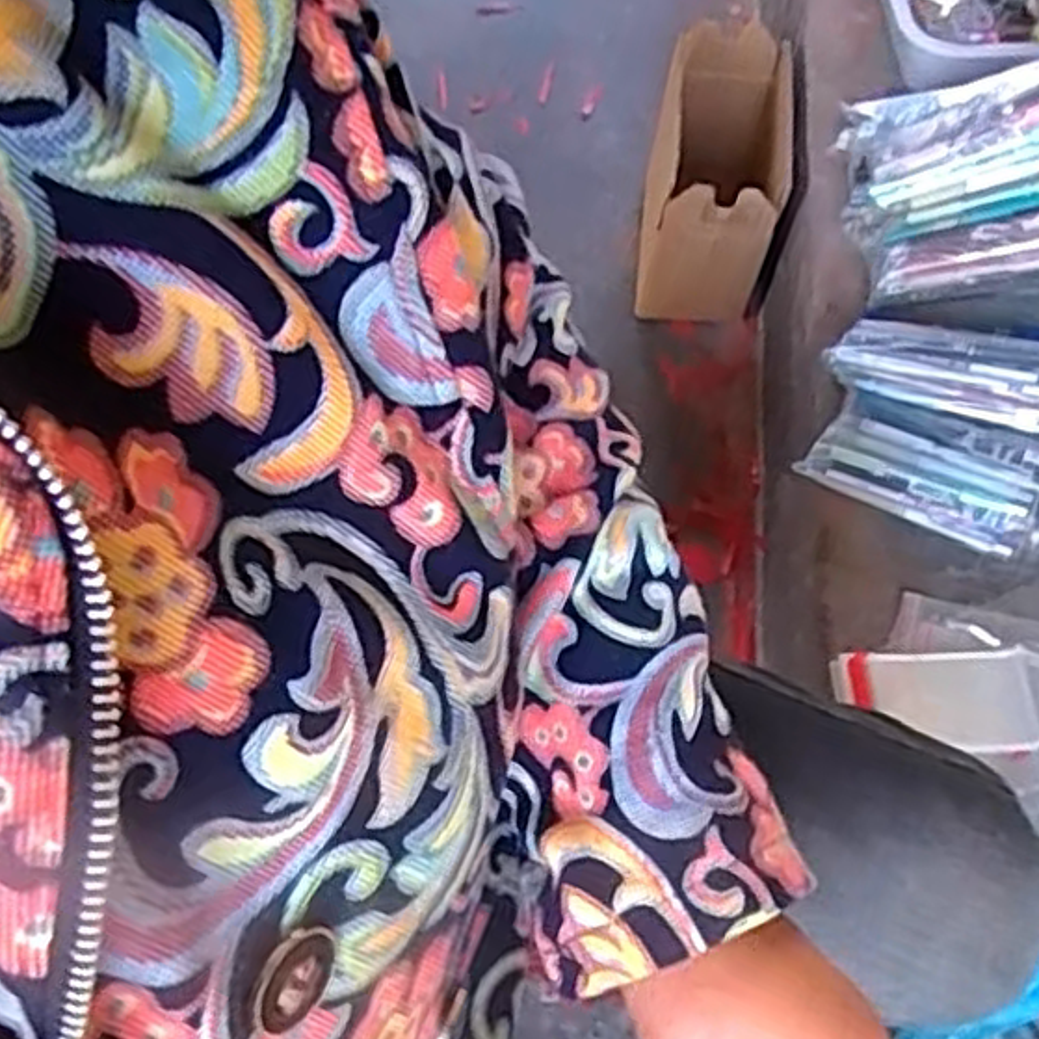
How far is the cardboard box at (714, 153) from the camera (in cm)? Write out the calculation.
Edges: (736, 20), (702, 322)
Actual size: about 30.2 cm
Size in pixels = sqrt((736 - 702)^2 + (322 - 20)^2) = 304 px
Focal length: about 1060 px
Distance from the camera = focal length * actual size / size in pixels = 1060 * 30.2 / 304 = 105.3 cm
